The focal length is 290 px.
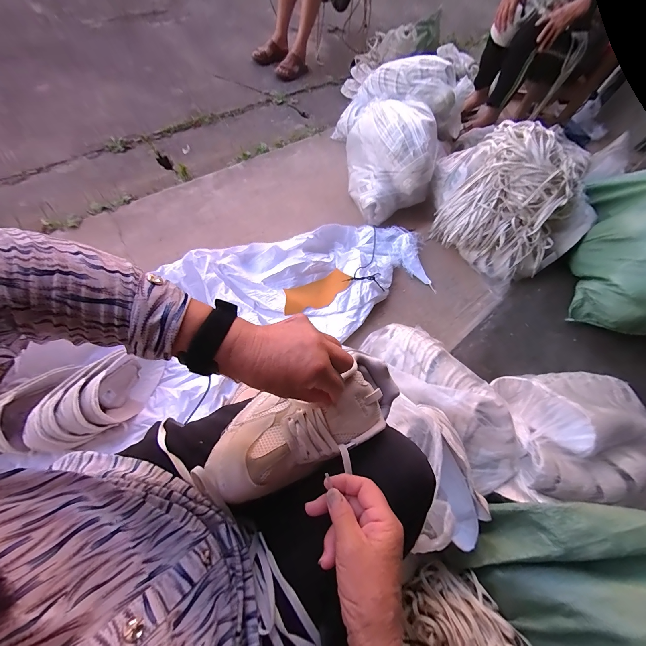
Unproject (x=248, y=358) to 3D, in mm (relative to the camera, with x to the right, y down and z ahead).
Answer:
(-66, 32, 255)

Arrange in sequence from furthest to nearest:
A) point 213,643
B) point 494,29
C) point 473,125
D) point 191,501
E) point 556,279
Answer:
point 473,125 → point 494,29 → point 556,279 → point 191,501 → point 213,643

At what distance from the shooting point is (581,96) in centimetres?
141.2

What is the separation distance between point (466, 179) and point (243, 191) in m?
0.891

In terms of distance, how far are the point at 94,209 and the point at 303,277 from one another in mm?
874

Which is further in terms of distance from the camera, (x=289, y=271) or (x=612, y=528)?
(x=289, y=271)

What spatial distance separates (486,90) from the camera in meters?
1.484

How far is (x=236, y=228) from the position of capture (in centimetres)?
116.2

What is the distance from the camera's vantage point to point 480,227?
0.965 metres

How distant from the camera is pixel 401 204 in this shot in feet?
3.686

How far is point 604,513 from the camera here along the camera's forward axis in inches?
19.00

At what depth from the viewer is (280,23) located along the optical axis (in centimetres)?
190.5

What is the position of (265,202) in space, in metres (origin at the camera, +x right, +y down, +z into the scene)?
(-0.248, -0.525, 1.247)

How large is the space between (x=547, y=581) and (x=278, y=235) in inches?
47.09

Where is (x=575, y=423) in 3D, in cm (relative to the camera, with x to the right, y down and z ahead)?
(51.5, 20.4, 58.5)

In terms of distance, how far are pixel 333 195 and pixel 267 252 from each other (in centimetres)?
45.8

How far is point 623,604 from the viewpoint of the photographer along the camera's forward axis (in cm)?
42.9

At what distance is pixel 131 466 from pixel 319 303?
750 millimetres

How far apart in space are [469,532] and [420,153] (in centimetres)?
111.0

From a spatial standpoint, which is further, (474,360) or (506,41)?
(506,41)

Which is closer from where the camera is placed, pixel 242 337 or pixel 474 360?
pixel 242 337

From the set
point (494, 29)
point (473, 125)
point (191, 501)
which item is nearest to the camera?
point (191, 501)

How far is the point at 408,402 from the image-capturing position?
553 millimetres
